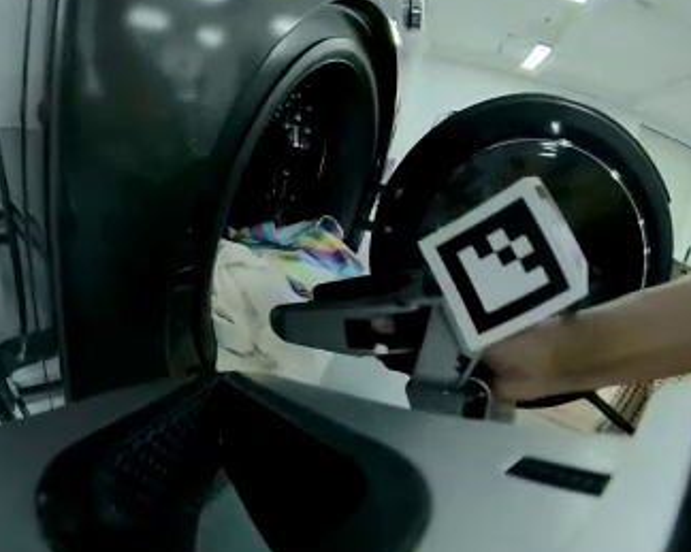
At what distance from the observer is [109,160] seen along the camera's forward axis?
3.67 inches

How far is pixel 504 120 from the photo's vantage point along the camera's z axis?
439 millimetres

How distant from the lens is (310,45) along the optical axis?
0.629 ft

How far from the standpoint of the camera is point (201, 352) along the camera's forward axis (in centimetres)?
22.6

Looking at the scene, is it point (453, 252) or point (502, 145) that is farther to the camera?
point (502, 145)

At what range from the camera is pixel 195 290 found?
0.182 m

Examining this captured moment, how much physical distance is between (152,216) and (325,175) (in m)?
0.413

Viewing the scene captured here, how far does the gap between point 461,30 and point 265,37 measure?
5.988 metres

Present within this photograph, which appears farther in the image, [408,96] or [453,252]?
[408,96]

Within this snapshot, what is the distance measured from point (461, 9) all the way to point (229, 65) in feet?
17.311

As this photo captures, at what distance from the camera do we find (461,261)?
0.179 m

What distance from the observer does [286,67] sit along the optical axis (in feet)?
0.573

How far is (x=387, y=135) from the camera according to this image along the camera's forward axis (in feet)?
1.635

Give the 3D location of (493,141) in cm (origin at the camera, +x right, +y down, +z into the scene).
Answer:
(22.1, -17.8, 45.4)

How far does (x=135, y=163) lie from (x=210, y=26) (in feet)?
0.237

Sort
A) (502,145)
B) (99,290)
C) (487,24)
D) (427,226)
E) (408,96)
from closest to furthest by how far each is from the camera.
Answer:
(99,290) < (502,145) < (427,226) < (487,24) < (408,96)

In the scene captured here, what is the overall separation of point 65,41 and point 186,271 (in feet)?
0.430

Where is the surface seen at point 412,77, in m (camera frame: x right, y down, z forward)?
(1.390, -3.348, 5.274)

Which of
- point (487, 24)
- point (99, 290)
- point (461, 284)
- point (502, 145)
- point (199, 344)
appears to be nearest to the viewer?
point (99, 290)

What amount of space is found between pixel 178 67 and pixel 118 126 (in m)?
0.038

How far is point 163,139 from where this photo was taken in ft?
0.368

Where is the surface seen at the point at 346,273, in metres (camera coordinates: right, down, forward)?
(0.002, -0.003, 0.484)

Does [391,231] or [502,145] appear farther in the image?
[391,231]
